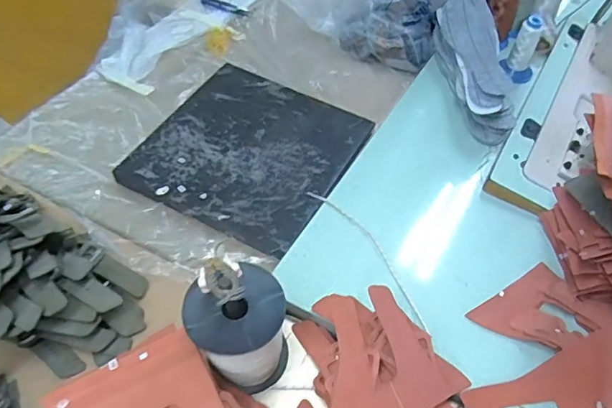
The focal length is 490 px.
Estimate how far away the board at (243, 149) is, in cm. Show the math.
Edges: (114, 177), (374, 125)
Actual size ~ 43.5 cm
Size in the image = sqrt((374 - 114)**2 + (177 - 125)**2) = 265 px
Distance = focal length * actual size / size in the image = 490 * 43.5 / 265 = 80.4 cm
